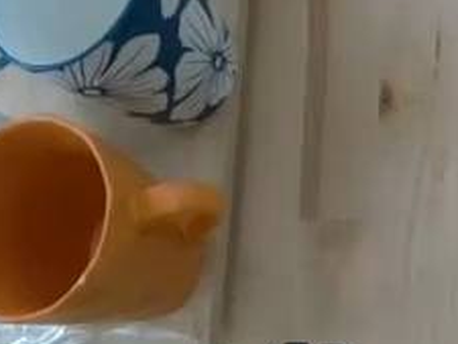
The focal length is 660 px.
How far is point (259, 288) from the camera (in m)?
0.38
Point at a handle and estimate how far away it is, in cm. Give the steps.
Location: (178, 208)
Edge pixels: (130, 205), (221, 216)
Span in the image = √((221 − 130)² + (216 − 205)²) = 92 px
Physical span ≈ 3.7 cm
Depth = focal length × physical span / span in the image = 660 × 3.7 / 92 = 26.5 cm
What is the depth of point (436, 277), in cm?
33.9
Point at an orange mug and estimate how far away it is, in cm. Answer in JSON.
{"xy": [78, 237], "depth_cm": 34.8}
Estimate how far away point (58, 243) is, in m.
0.33
